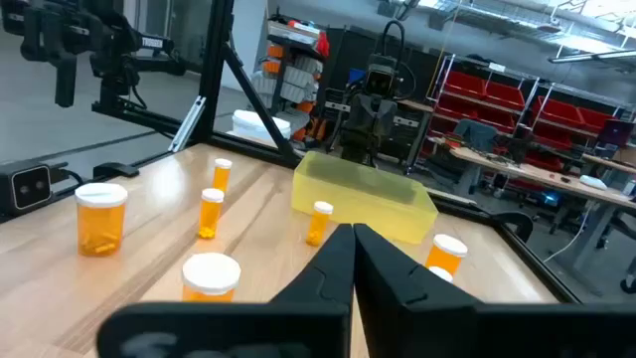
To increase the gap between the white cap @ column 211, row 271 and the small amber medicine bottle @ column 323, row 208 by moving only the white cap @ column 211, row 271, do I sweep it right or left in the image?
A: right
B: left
B: left
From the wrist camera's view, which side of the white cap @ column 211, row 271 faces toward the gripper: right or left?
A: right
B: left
A: right
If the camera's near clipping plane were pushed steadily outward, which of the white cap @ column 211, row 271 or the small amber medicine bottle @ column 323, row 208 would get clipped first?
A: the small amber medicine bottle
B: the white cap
B: the white cap
